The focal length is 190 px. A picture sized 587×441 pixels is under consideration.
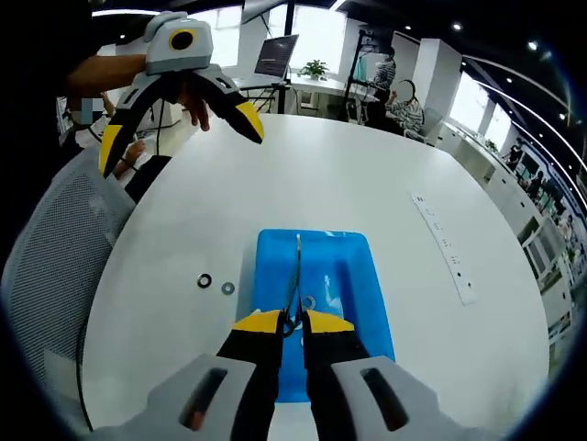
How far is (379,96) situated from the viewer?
1761 millimetres

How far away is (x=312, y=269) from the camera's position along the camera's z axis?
9.27 inches

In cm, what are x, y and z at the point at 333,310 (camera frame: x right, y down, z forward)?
(4.4, 9.7, 20.2)

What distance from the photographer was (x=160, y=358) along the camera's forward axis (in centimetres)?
13.3

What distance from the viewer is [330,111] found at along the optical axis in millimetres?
2396

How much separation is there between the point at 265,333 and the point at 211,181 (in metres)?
0.326

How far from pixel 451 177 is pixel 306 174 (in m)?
0.577

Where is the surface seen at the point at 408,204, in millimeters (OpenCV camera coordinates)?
(243, -43, 362)

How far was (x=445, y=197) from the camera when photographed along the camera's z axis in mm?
419

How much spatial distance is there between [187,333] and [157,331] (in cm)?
4.1

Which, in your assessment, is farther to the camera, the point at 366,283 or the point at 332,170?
the point at 332,170

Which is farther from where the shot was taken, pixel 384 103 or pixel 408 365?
pixel 384 103

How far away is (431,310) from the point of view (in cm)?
20.5

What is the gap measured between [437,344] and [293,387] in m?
0.195

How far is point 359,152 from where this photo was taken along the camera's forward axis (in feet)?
1.627

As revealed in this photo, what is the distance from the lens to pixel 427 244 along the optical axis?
29.0cm

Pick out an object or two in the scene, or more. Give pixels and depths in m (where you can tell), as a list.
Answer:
- container (344, 302): 0.208 m
- tweezers (296, 271)

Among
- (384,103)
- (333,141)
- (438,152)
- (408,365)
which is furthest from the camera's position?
(384,103)
